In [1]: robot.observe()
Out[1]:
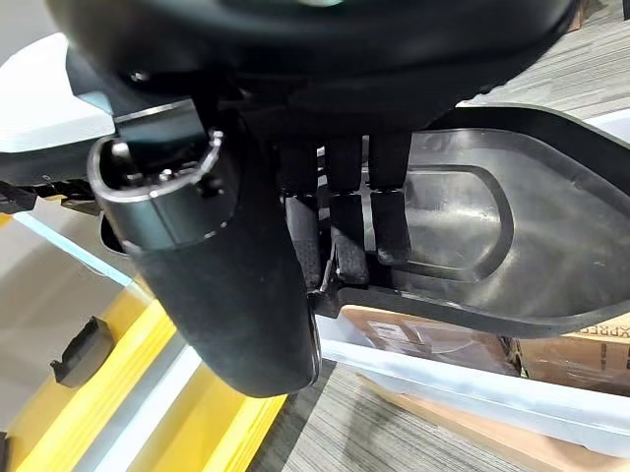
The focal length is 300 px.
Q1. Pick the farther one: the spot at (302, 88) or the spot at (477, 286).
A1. spot at (477, 286)

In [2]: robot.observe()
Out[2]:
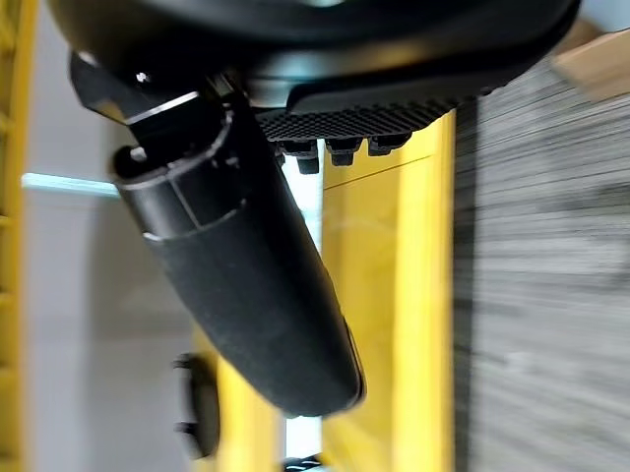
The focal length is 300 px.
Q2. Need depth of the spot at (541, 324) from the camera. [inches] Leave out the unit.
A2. 24.8

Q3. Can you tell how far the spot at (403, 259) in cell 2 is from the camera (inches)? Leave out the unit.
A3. 27.3

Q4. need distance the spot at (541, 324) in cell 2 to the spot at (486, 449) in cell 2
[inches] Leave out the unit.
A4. 13.3

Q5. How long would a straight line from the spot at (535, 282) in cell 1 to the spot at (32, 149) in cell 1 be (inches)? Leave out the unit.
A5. 9.5

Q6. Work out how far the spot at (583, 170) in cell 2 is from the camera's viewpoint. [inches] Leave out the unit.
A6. 23.0

